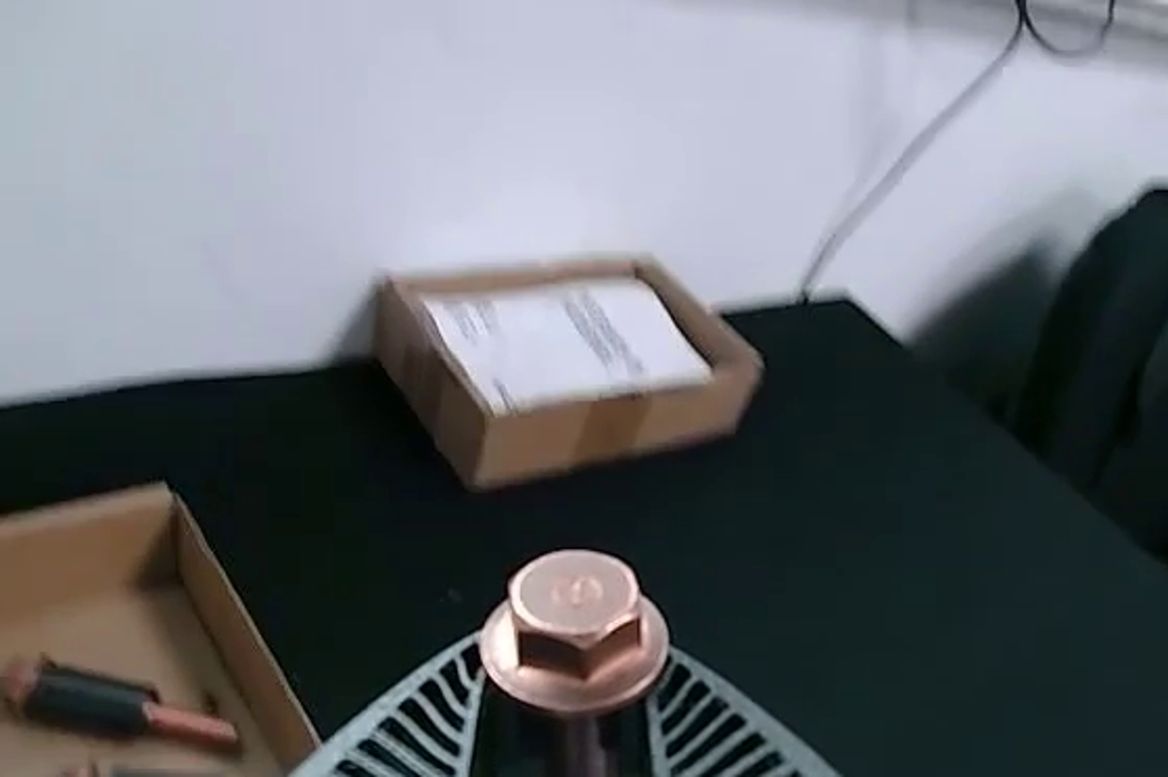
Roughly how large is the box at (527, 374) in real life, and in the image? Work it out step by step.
Real size ≈ 21.3 cm
Edge pixels: (398, 386), (756, 354)
Apparent size = √((756 − 398)² + (386 − 354)²) = 359 px
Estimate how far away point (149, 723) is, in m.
0.33
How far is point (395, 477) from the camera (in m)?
0.46
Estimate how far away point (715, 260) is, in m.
0.69
